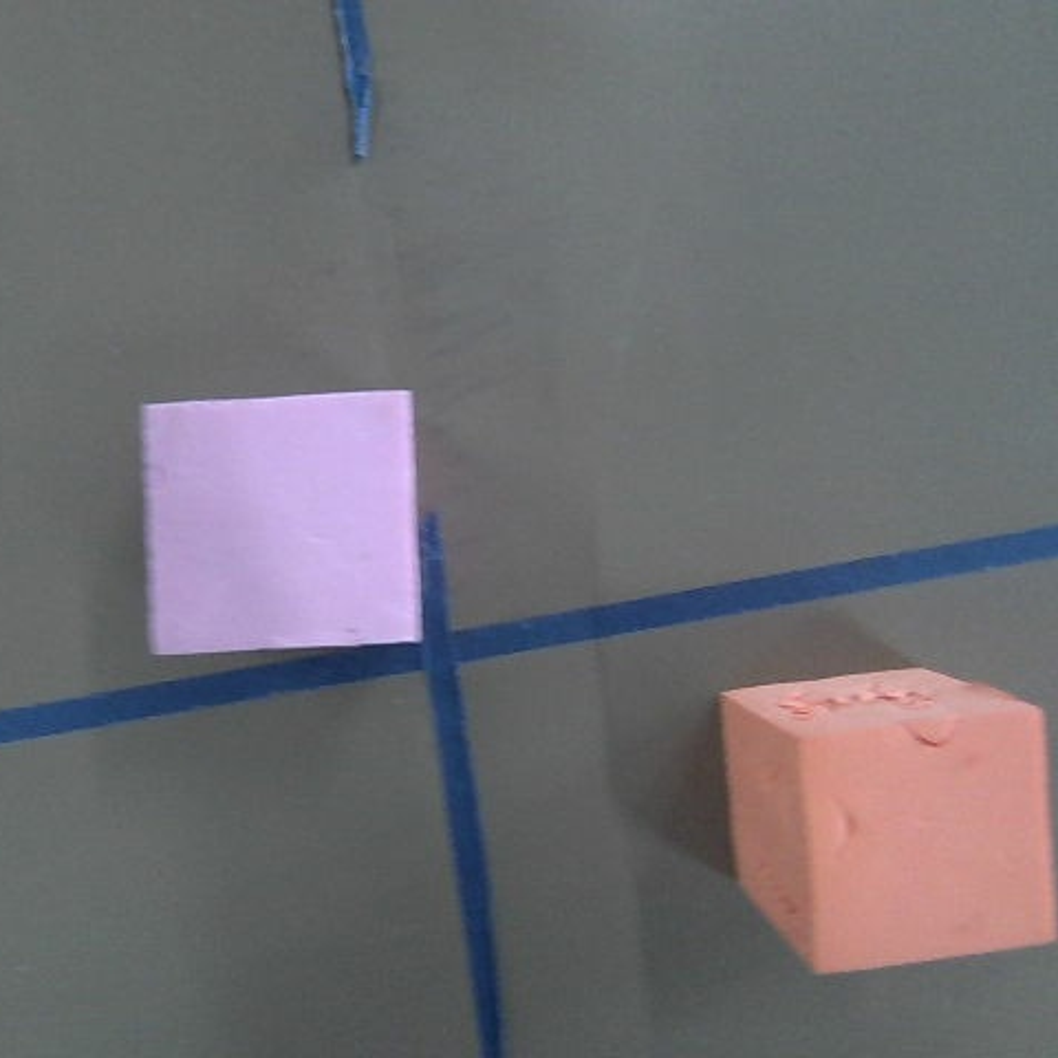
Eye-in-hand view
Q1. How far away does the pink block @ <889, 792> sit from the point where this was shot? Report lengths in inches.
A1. ~9.7 in.

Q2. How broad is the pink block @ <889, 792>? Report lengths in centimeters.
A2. ~8.1 cm.

